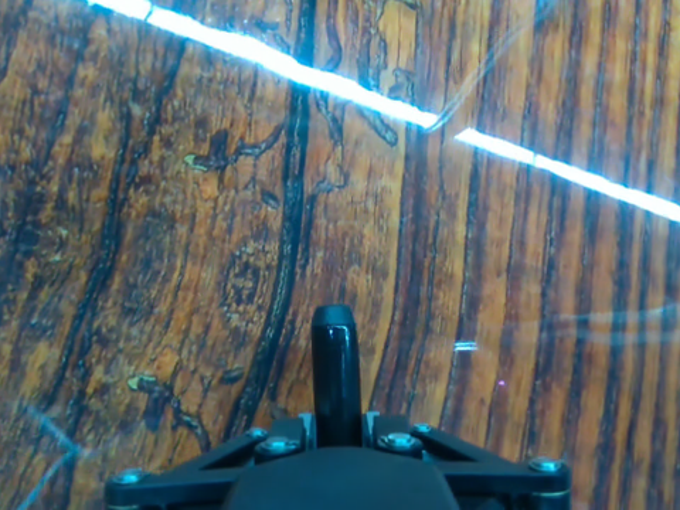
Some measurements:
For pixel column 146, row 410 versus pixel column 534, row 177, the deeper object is pixel column 534, row 177.
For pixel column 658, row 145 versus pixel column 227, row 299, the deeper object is pixel column 658, row 145.
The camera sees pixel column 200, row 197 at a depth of 30.6 cm.
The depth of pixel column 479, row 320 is 32.6 cm.
